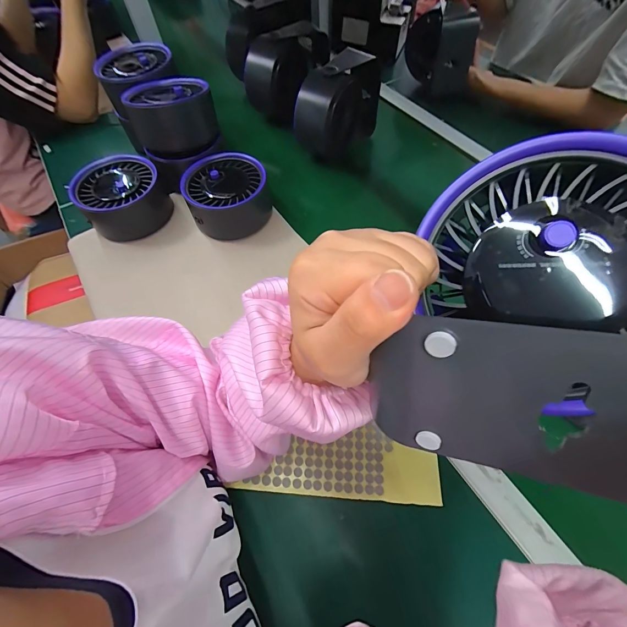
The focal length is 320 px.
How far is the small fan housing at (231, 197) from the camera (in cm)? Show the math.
Endpoints: (181, 194), (270, 194)
Physical span ≈ 15.3 cm
Span in pixels = 270 - 181 = 89 px
Depth = focal length * physical span / span in pixels = 320 * 15.3 / 89 = 55.0 cm
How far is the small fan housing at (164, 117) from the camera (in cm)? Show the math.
Endpoints: (127, 117), (217, 118)
Physical span ≈ 15.5 cm
Span in pixels = sqrt((217 - 127)^2 + (118 - 117)^2) = 90 px
Depth = focal length * physical span / span in pixels = 320 * 15.5 / 90 = 55.1 cm
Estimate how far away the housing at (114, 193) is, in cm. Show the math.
Endpoints: (98, 159), (139, 239)
Physical span ≈ 15.8 cm
Span in pixels = sqrt((139 - 98)^2 + (239 - 159)^2) = 90 px
Depth = focal length * physical span / span in pixels = 320 * 15.8 / 90 = 56.2 cm
